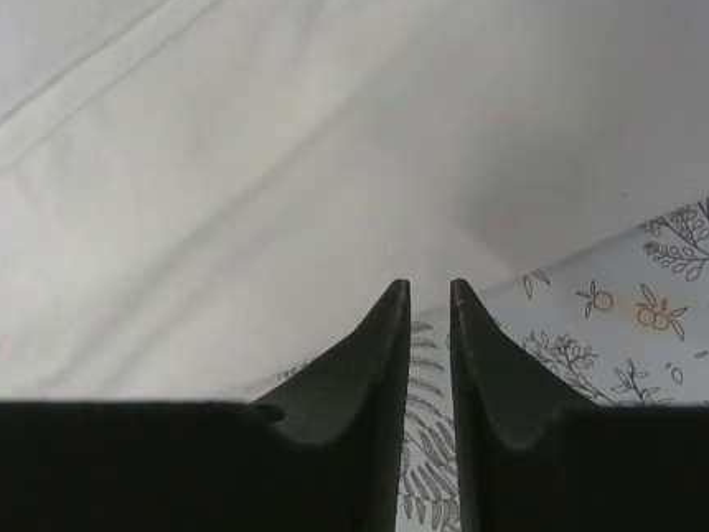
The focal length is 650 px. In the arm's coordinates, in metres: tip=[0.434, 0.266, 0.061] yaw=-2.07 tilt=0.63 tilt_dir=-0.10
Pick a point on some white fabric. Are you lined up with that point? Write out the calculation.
White fabric: at (248, 66)
Going straight down, the gripper lands at: (471, 233)
Error right in the image ≈ -0.069 m
Error up in the image ≈ 0.047 m
Image right, in the arm's axes = (cos(yaw), sin(yaw)) = (cos(-2.07), sin(-2.07)) = (-0.479, -0.878)
Image up, in the arm's axes = (-sin(yaw), cos(yaw)) = (0.878, -0.479)
Move = error right · image right + error up · image up = -0.069 · (-0.479, -0.878) + 0.047 · (0.878, -0.479) = (0.074, 0.038) m
New position = tip + move = (0.434, 0.266) + (0.074, 0.038) = (0.508, 0.304) m
Distance to move = √(0.074² + 0.038²) = 0.083 m
Lined up (within 0.02 m)? 0.083 ≥ 0.02, so no
